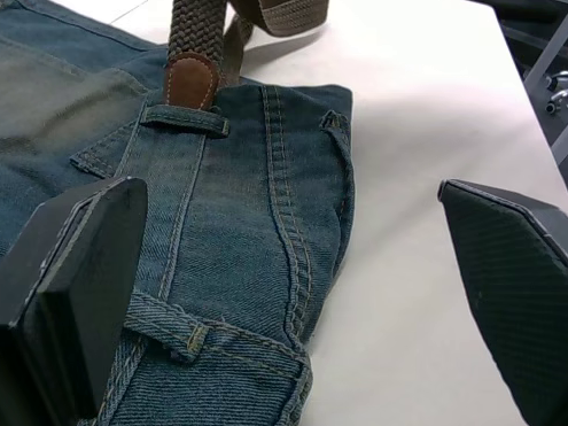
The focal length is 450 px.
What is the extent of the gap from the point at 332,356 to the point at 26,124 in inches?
7.92

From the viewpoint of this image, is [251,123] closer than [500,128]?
Yes

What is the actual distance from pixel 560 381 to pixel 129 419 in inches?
4.70

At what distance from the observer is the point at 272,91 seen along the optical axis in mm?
291

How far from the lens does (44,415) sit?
6.2 centimetres

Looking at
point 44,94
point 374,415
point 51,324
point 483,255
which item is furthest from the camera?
point 44,94

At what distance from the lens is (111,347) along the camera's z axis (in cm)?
7.6

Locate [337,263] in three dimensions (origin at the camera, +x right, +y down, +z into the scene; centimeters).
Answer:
(2.5, 2.4, 22.0)

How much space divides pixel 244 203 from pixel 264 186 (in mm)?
19

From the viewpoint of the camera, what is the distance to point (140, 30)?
38.2 cm

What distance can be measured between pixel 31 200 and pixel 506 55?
0.517 metres

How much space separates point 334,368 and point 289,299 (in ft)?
0.110

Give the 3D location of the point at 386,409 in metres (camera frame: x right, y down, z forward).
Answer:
(0.039, 0.075, 0.178)

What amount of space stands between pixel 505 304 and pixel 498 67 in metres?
0.482

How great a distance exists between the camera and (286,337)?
171 millimetres

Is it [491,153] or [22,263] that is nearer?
[22,263]

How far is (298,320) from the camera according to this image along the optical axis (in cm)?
18.0

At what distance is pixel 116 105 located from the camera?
26.9 cm

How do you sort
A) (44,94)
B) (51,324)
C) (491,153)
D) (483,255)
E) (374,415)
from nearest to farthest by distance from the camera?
(51,324) → (483,255) → (374,415) → (44,94) → (491,153)

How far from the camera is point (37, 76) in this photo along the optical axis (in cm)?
28.4

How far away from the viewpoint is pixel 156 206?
0.689 feet

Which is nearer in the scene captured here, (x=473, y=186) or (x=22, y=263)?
(x=22, y=263)

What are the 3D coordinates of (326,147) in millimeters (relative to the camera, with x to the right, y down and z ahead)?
(24, -39, 269)
